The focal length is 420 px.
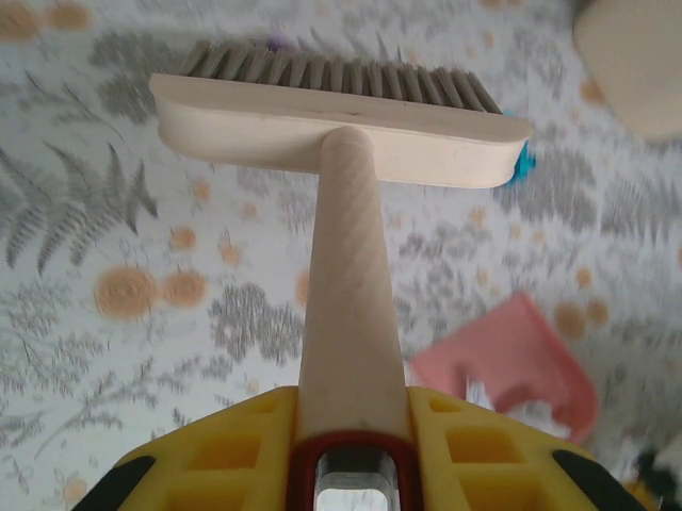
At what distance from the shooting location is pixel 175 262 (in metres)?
0.32

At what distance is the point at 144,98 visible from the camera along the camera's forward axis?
343 mm

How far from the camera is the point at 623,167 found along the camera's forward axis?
506 mm

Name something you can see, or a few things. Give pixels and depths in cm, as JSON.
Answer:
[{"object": "brush", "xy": [341, 132], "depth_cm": 15.1}]

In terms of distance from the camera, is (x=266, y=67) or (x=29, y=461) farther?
(x=29, y=461)

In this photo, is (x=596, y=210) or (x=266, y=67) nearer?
(x=266, y=67)

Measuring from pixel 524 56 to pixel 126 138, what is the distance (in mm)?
456

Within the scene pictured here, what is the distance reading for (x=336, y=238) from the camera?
0.366 feet

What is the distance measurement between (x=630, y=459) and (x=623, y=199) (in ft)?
0.94

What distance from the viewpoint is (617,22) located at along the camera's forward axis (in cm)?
48.3

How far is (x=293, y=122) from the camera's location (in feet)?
0.50

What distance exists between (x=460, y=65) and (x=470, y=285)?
0.26 metres

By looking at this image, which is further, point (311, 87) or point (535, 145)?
point (535, 145)

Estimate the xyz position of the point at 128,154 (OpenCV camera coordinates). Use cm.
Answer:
(-17.2, -8.0, 32.7)

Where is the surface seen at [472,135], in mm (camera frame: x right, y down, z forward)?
(49, -46, 159)

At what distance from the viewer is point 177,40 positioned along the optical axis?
0.37 meters

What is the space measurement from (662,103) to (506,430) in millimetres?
571

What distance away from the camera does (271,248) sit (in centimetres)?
34.3
